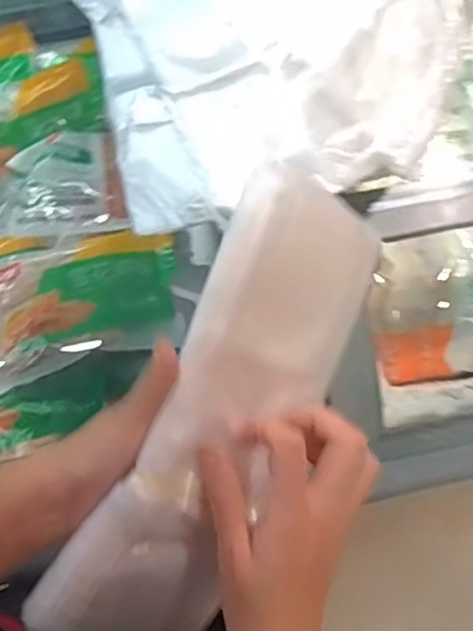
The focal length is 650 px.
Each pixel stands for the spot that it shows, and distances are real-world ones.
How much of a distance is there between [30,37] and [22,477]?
2.741 feet

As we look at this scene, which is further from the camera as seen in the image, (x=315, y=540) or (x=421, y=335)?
(x=421, y=335)

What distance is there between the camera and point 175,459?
1.190 ft

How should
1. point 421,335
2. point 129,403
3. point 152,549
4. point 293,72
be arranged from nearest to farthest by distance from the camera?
point 129,403
point 152,549
point 293,72
point 421,335

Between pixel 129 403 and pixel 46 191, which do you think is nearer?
pixel 129 403

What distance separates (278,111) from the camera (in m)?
0.53

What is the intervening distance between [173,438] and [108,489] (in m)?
0.04

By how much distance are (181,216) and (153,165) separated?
0.181 ft

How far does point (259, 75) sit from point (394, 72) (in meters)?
0.13

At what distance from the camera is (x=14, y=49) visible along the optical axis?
97.6 centimetres

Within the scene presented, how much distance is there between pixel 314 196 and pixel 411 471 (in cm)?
46.3

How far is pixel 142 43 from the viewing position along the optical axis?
53.6 cm

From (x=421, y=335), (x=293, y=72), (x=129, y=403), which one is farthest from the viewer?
(x=421, y=335)

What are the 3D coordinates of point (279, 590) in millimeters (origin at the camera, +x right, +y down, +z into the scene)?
(23, 147, 375)

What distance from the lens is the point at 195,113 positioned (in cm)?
53.8

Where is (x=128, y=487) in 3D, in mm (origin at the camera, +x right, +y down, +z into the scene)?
(-57, 89, 353)

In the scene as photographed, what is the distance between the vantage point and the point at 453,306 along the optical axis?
0.89 meters

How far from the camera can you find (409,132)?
57.6 cm

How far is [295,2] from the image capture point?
1.739ft

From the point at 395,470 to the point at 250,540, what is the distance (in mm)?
399

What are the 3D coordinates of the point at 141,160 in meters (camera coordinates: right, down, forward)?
(-0.088, -0.144, 0.591)

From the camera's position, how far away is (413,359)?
90.3 cm

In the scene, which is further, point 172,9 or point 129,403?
point 172,9
